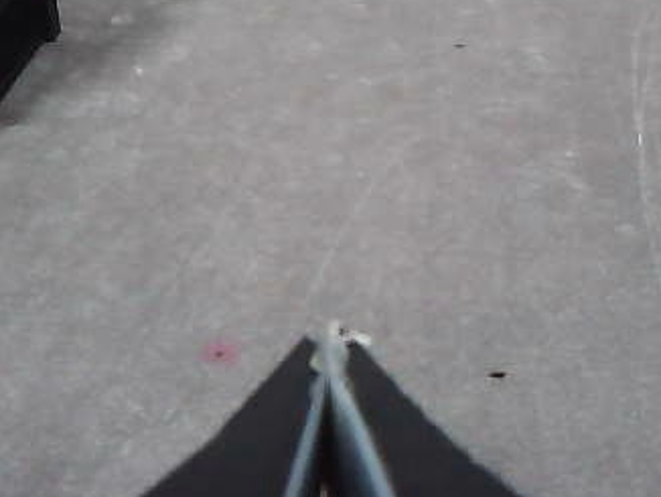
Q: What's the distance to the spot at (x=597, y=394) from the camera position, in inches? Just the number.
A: 11.3
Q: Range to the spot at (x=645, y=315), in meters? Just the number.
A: 0.315
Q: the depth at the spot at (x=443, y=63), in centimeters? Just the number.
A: 46.4
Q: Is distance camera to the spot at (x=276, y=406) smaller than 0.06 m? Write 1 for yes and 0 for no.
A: 0
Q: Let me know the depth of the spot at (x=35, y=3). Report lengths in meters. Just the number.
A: 0.449
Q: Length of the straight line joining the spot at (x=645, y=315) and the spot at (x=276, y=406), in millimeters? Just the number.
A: 240
